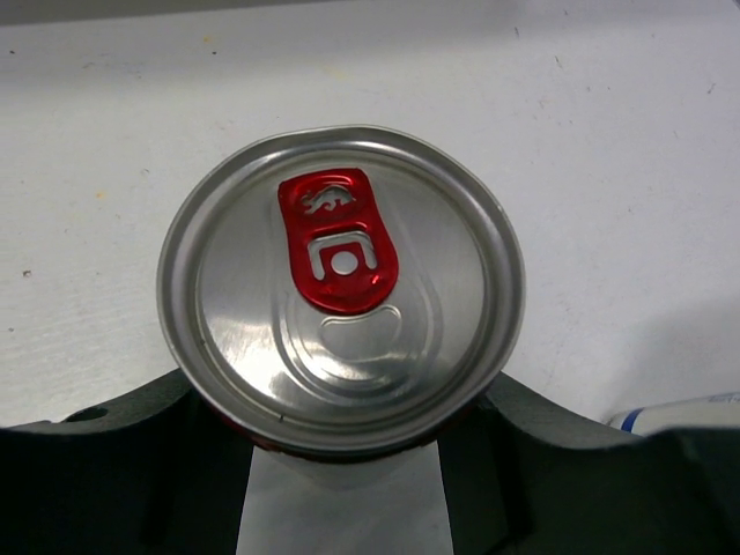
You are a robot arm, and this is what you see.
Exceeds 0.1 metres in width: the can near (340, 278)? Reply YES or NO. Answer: NO
